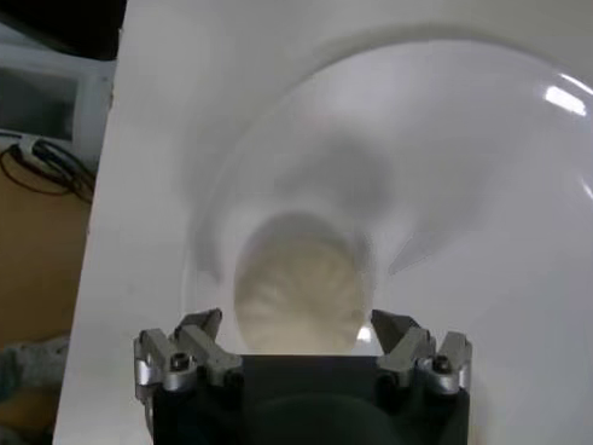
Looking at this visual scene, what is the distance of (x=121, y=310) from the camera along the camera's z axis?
0.27 meters

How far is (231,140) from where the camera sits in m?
0.27

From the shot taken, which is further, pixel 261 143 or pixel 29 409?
pixel 29 409

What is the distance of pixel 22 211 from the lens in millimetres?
983

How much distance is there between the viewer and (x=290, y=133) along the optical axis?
252mm

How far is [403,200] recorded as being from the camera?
0.27 m

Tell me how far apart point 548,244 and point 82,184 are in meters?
0.89

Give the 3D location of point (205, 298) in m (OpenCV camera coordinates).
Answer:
(-0.058, 0.048, 0.254)

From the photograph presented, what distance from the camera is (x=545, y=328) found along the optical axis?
0.27 meters

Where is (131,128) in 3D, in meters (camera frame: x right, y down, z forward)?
(-0.114, -0.064, 0.271)

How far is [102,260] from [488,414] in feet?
0.92

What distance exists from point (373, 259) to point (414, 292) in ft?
0.12

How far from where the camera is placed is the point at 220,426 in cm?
12.5

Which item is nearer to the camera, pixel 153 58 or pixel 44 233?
pixel 153 58

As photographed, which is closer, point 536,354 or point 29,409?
point 536,354

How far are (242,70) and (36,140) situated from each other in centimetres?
69.8

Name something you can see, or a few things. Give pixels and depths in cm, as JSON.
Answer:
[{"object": "plate", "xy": [490, 181], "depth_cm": 26.9}, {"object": "baozi", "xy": [301, 284], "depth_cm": 22.3}]

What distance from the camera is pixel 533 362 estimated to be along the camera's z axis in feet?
0.89
